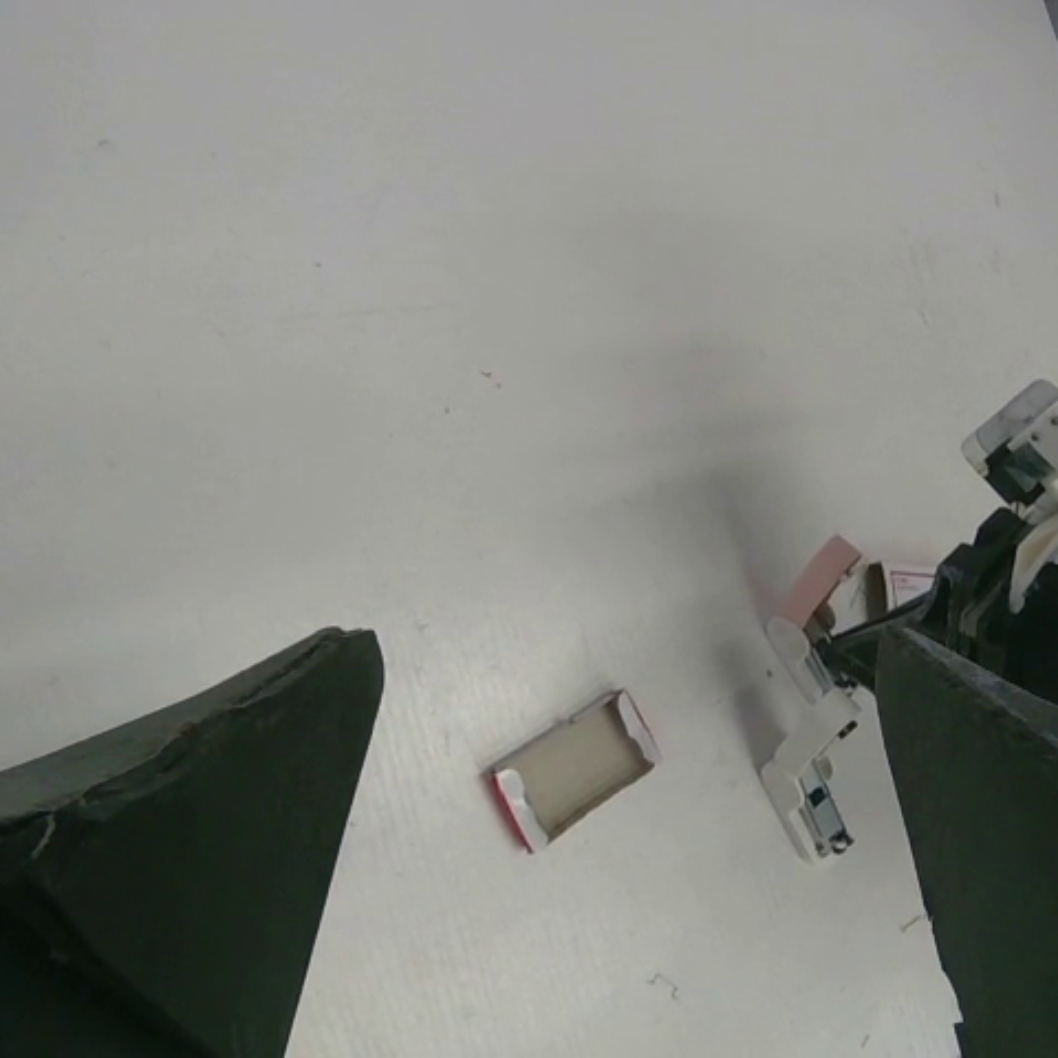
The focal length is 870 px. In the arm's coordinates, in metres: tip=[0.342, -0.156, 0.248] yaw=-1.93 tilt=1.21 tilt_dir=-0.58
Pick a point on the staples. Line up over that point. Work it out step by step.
Staples: at (571, 768)
Where the gripper would land: (336, 718)
Offset right in the image ~ 0.103 m
Offset up in the image ~ -0.017 m
Image right, in the arm's axes = (cos(yaw), sin(yaw)) = (cos(-1.93), sin(-1.93)) = (-0.352, -0.936)
Image up, in the arm's axes = (-sin(yaw), cos(yaw)) = (0.936, -0.352)
Move = offset right * image right + offset up * image up = 0.103 * (-0.352, -0.936) + (-0.017) * (0.936, -0.352) = (-0.052, -0.090) m
Goal = tip + move = (0.342, -0.156) + (-0.052, -0.090) = (0.290, -0.246) m
Length of the move = sqrt((-0.052)**2 + (-0.090)**2) = 0.104 m
Already lined up (within 0.02 m)? 0.104 >= 0.02, so no
